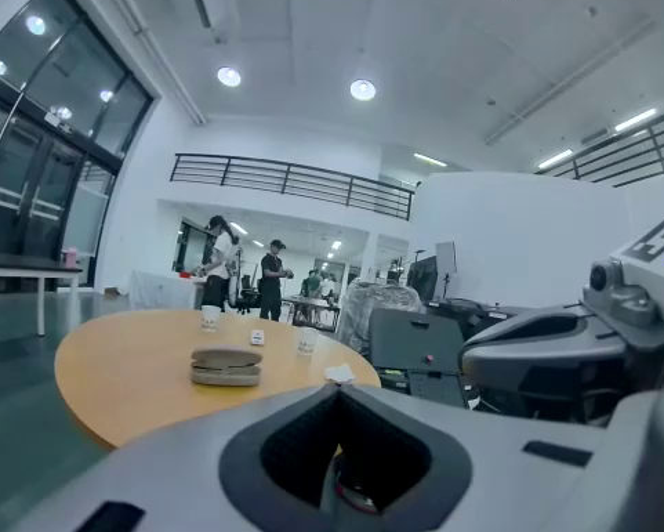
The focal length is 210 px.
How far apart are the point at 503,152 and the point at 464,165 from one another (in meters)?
1.08

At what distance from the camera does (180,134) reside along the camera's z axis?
4074 millimetres

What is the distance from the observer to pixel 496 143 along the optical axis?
394.5 centimetres

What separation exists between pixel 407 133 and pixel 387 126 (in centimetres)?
52.4

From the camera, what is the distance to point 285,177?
14.304ft

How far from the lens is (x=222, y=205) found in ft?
13.93

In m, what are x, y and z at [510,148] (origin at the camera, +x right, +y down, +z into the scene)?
(4.429, -3.016, 3.931)

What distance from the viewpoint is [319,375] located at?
0.56 meters

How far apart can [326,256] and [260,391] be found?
5.31m

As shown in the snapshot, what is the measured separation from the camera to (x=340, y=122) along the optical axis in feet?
14.39

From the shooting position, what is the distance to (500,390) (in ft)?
0.32

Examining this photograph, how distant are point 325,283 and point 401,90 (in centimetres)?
460.9

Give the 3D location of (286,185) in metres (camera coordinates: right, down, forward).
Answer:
(-0.980, -1.738, 4.338)

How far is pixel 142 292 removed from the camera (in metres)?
2.06

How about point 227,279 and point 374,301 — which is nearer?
point 374,301

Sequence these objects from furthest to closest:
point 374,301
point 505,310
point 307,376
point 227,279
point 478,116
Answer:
point 478,116
point 227,279
point 374,301
point 505,310
point 307,376

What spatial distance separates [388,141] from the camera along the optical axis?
182.43 inches

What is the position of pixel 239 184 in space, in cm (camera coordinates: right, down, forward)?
(-205.3, -183.5, 431.6)

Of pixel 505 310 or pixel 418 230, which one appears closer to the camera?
pixel 505 310

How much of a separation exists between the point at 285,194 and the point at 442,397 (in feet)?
14.62

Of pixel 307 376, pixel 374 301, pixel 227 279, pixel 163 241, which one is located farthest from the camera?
pixel 163 241

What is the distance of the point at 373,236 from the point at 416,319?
11.508 ft
